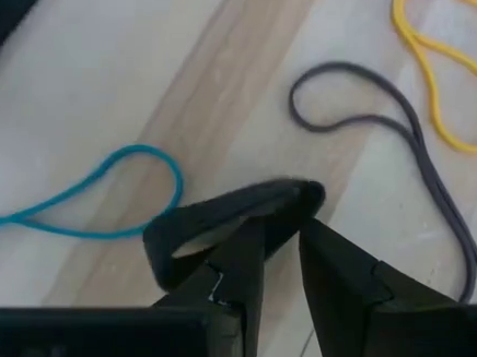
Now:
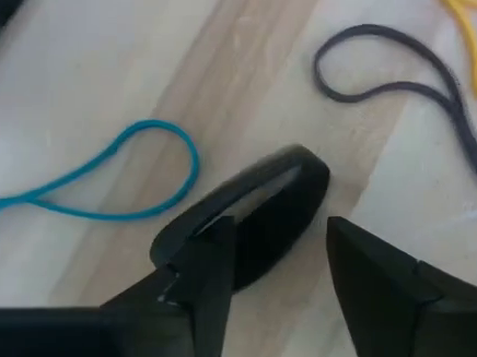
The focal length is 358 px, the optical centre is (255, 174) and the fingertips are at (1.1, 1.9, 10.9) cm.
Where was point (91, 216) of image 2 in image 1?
[78, 235]
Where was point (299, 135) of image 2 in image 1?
[275, 162]
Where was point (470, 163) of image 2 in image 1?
[427, 188]
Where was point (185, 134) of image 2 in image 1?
[170, 159]
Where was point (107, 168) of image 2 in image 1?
[94, 190]
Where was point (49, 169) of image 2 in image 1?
[37, 191]
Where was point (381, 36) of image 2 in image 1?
[351, 72]
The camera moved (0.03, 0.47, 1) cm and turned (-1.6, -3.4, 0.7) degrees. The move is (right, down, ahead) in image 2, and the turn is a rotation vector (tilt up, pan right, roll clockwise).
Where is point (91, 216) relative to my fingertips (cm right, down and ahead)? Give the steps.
Match in image 1: (78, 235)
Lens distortion: small
Corrected for the turn = (78, 235) rotated by (1.6, 3.4, -0.7) degrees = (105, 225)
Disparity in x = 105 − 91 = 14 px
Pixels from centre = 105 − 255 = -150 px
Depth = (focal length × move right − pixels from centre × move ahead) ÷ disparity = (358 × 0.03 − (-150) × 1) ÷ 14 = (10.74 − (-150)) ÷ 14 = 160.74 ÷ 14 = 11.5 cm
Right of the camera = (x − centre x) × depth ÷ focal length = (91 − 255) × 11.5 ÷ 358 = -5.3 cm
Down from the camera = (y − centre y) × depth ÷ focal length = (216 − 174) × 11.5 ÷ 358 = 1.3 cm
From the fingertips = (right, down, depth) − fingertips = (-5.3, 1.3, 11.5) − (1.1, 1.9, 10.9) = (-6.4, -0.6, 0.6) cm
Between the fingers? no
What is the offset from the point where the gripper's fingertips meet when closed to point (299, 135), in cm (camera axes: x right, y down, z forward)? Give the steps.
Match in image 1: (275, 162)
Lens distortion: small
Corrected for the turn = (275, 162) rotated by (1.6, 3.4, -0.7) degrees = (296, 152)
Disparity in y = 152 − 135 = 17 px
Pixels from centre = 152 − 174 = -22 px
Depth = (focal length × move down − pixels from centre × move ahead) ÷ disparity = (358 × 0.47 − (-22) × 1) ÷ 17 = (168.26 − (-22)) ÷ 17 = 190.26 ÷ 17 = 11.2 cm
Right of the camera = (x − centre x) × depth ÷ focal length = (299 − 255) × 11.2 ÷ 358 = 1.4 cm
Down from the camera = (y − centre y) × depth ÷ focal length = (135 − 174) × 11.2 ÷ 358 = -1.2 cm
From the fingertips = (right, down, depth) − fingertips = (1.4, -1.2, 11.2) − (1.1, 1.9, 10.9) = (0.3, -3.1, 0.3) cm
Between the fingers? no
